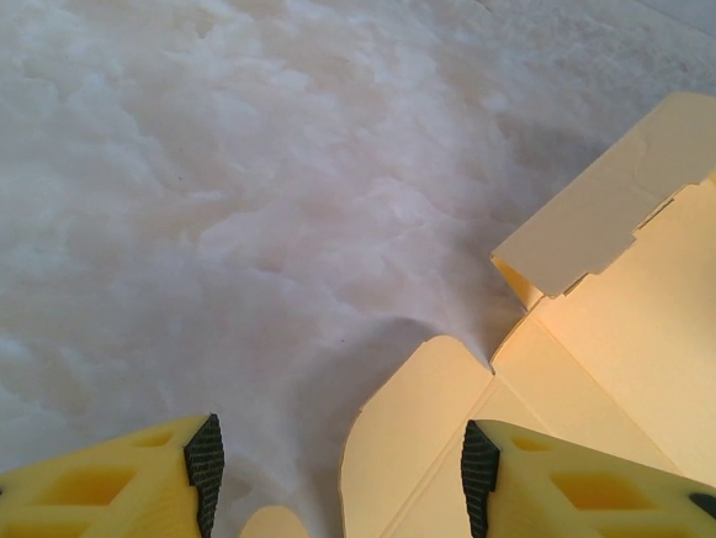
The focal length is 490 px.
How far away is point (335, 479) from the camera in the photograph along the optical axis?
163 mm

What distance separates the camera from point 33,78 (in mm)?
184

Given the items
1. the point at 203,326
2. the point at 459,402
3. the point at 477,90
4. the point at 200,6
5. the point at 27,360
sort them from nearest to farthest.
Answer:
1. the point at 27,360
2. the point at 203,326
3. the point at 459,402
4. the point at 200,6
5. the point at 477,90

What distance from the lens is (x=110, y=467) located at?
70 millimetres

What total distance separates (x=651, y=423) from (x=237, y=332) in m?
0.192

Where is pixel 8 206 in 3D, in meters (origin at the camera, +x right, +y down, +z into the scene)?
(-0.119, -0.021, 0.159)

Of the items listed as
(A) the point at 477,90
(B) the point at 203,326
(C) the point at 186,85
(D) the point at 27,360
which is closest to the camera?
(D) the point at 27,360

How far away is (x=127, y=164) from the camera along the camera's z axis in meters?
0.184

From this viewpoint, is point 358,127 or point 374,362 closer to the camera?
point 374,362

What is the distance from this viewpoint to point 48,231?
0.527 feet

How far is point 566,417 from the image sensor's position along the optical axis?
21.2 centimetres

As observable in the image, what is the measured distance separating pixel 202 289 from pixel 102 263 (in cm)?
3.5

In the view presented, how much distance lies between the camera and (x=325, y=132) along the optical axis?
23.3 centimetres

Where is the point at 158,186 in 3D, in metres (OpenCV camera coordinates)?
(-0.078, -0.032, 0.185)

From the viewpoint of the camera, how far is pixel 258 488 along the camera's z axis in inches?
5.98

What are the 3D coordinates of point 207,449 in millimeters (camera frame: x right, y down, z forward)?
(-27, 32, 85)

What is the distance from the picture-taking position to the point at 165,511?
6.6 cm

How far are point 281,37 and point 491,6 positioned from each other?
18.7 cm

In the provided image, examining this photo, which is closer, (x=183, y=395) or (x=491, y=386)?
(x=183, y=395)

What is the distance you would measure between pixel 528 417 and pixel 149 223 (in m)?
0.170

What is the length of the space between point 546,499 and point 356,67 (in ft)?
0.806

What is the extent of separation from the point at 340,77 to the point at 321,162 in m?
0.062

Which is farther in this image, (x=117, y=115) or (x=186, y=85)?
(x=186, y=85)
